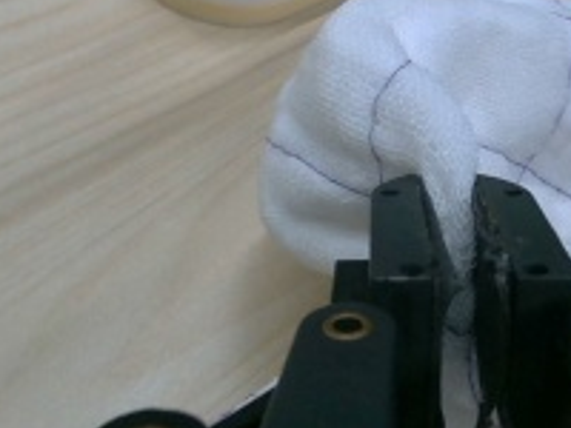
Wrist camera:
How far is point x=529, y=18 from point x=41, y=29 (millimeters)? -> around 152 millimeters
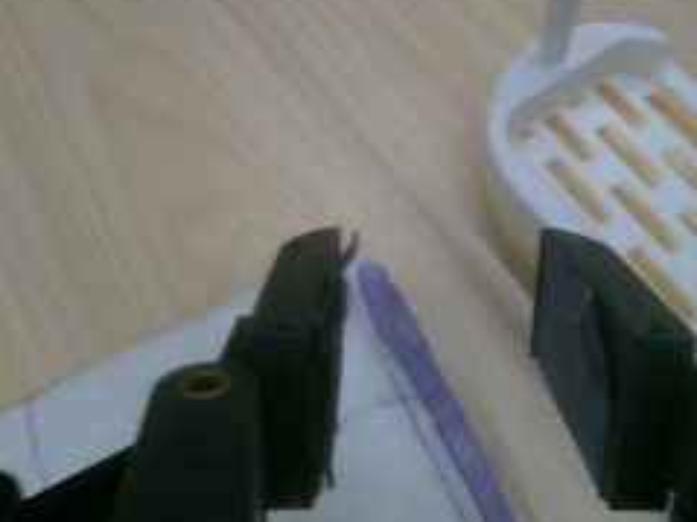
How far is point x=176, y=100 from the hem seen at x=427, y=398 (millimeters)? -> around 120 millimeters
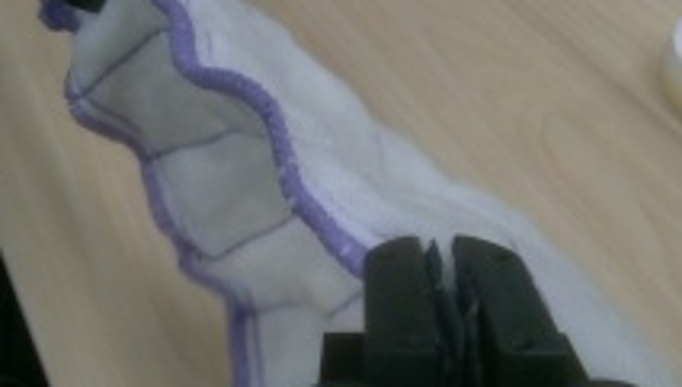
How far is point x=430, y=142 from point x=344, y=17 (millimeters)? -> around 103 millimeters
